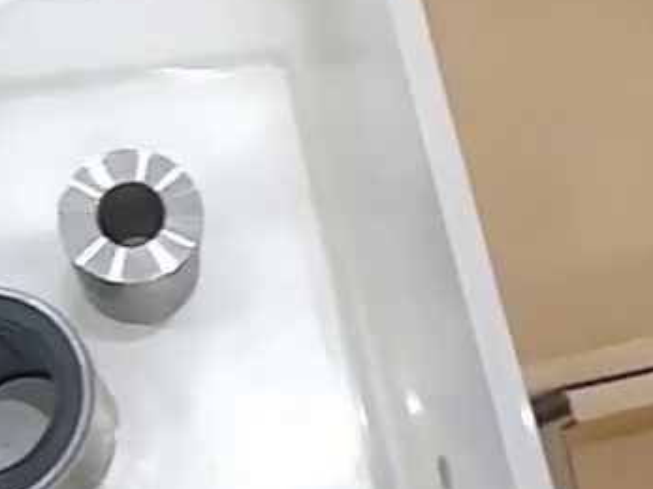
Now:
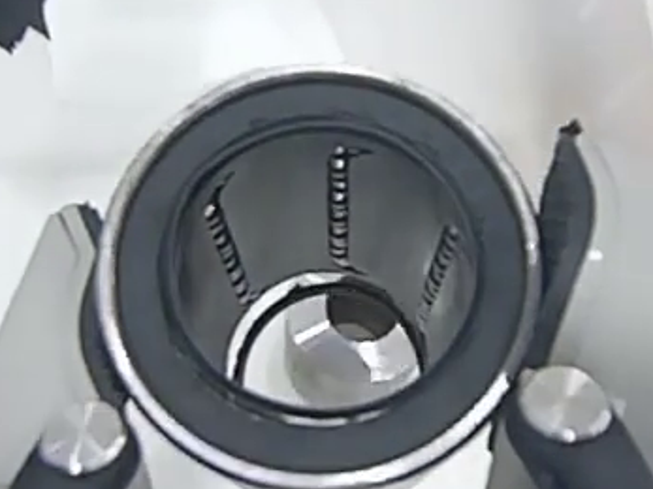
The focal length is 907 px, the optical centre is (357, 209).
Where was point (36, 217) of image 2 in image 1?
out of view
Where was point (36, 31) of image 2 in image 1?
out of view
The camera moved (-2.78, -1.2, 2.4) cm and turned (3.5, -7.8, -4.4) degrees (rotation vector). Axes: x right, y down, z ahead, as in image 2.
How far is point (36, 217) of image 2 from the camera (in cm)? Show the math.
Same point in image 1: out of view, so can't triangulate
Depth by eye ≈ 27.7 cm
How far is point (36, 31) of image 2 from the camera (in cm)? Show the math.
Same point in image 1: out of view, so can't triangulate
Depth by eye ≈ 21.9 cm
